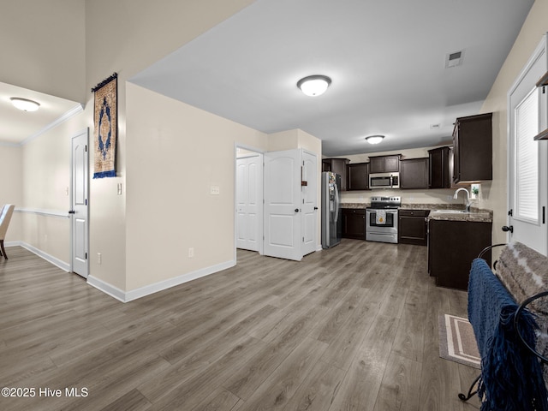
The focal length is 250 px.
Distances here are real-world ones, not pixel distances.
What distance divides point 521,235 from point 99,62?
4949 mm

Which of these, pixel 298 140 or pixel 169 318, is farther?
pixel 298 140

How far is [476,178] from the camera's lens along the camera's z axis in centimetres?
299

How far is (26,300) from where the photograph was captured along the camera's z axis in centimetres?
278

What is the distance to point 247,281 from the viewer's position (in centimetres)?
344

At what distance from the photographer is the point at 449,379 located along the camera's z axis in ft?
5.13

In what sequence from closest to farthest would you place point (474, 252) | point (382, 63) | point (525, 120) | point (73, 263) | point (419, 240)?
point (525, 120)
point (382, 63)
point (474, 252)
point (73, 263)
point (419, 240)

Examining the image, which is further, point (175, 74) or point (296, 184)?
point (296, 184)

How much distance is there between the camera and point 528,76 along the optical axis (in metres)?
1.83

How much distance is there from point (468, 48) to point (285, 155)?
9.68 feet

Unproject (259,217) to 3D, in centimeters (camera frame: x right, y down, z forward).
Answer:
(-31, 24, 514)

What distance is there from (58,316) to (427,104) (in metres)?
5.17

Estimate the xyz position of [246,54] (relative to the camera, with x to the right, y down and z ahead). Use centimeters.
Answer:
(-26, -142, 230)

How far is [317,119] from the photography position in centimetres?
420

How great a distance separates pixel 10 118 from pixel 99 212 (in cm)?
278

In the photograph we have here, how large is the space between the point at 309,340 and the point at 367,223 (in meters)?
5.22

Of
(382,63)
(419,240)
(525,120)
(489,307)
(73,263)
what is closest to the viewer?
(489,307)

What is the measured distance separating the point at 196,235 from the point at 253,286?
1.12 m

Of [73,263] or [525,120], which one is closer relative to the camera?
[525,120]

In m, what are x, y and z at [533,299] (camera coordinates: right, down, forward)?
(0.76, 0.28, 0.72)

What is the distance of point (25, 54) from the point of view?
9.93ft

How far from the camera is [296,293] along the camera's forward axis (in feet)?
9.82

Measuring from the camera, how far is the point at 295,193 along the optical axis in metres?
4.60
